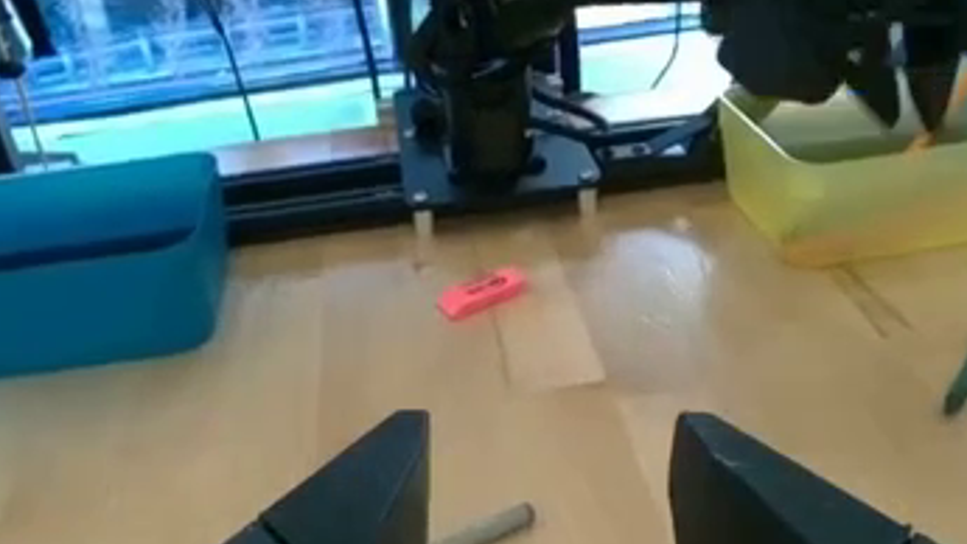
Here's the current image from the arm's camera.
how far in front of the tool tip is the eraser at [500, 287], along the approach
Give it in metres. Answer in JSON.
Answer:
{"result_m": 0.387}
